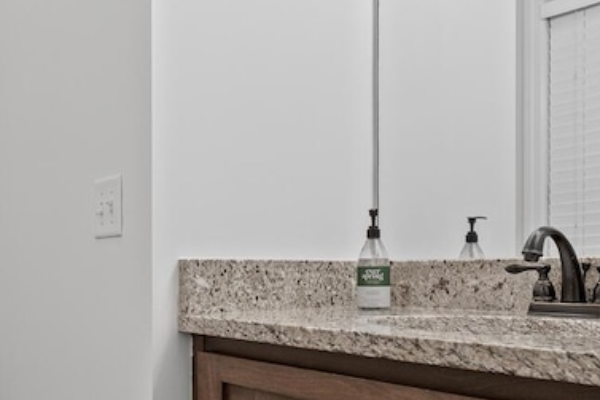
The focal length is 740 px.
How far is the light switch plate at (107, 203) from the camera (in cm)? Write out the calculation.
Edge pixels: (107, 176), (107, 239)
Real size ≈ 11.9 cm
Size in pixels = 239 - 176 = 63 px
Depth = focal length × real size / size in pixels = 740 × 11.9 / 63 = 139.8 cm
